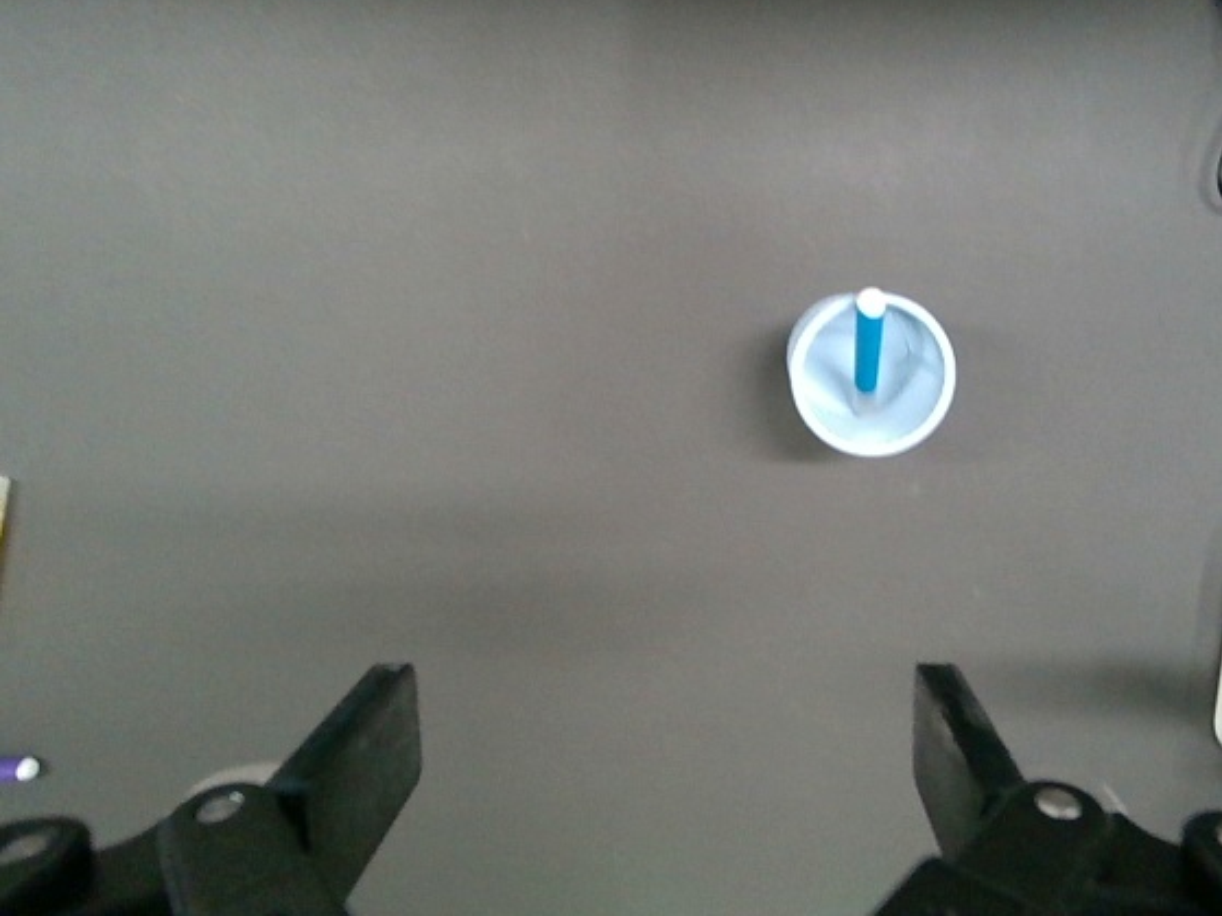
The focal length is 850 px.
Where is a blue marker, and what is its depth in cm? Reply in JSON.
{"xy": [868, 344], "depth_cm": 47.6}
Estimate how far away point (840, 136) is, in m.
0.541
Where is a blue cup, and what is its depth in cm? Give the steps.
Pixel: (932, 383)
Edge pixels: (861, 292), (882, 457)
Apparent size = sqrt((882 - 861)^2 + (457 - 292)^2) = 166 px
Real size: about 9.5 cm
Depth = focal length * real size / apparent size = 850 * 9.5 / 166 = 48.6 cm
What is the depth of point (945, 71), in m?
0.534
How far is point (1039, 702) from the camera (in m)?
0.595
